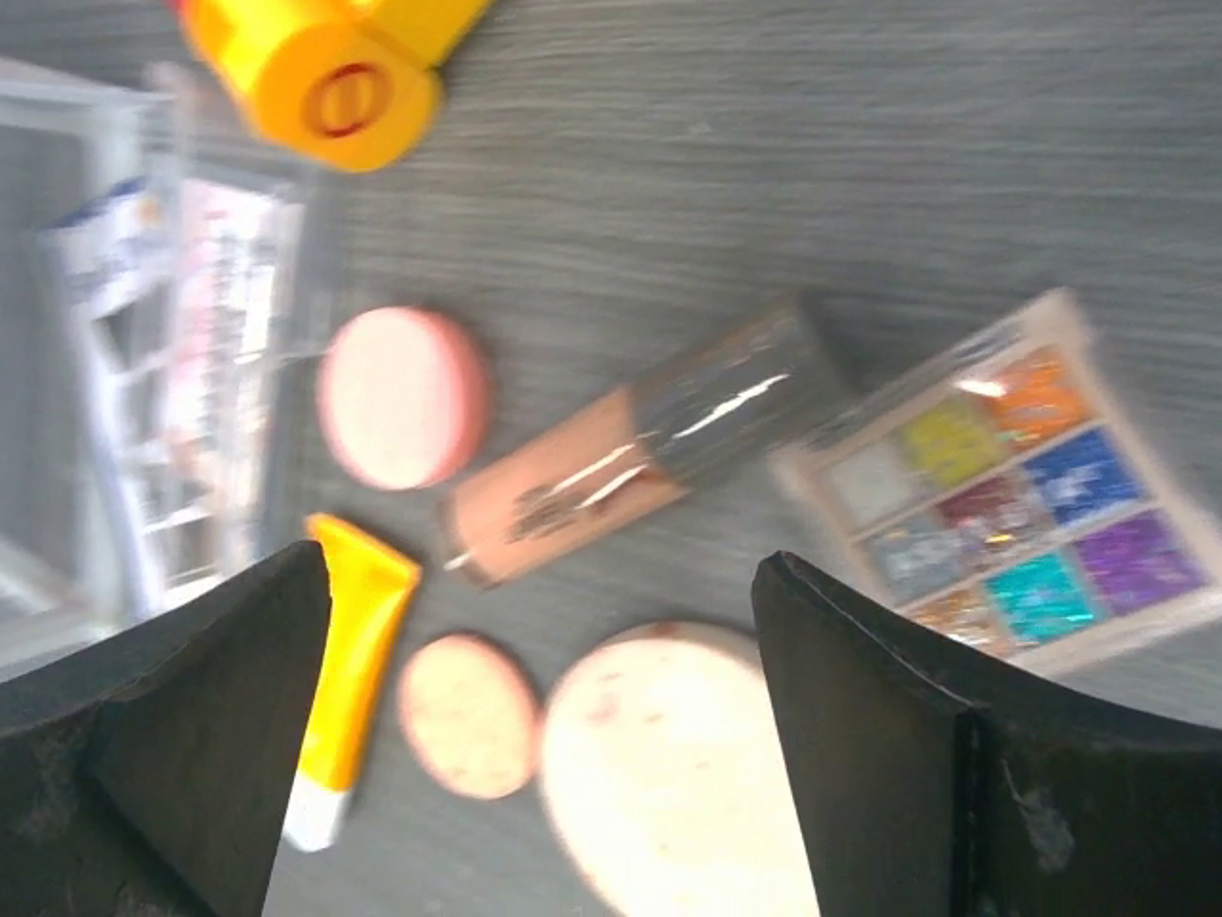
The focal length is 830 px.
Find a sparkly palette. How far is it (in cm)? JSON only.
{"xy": [1012, 520], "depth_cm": 17.7}
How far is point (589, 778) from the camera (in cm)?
23.4
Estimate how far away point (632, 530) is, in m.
0.23
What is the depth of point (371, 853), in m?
0.30
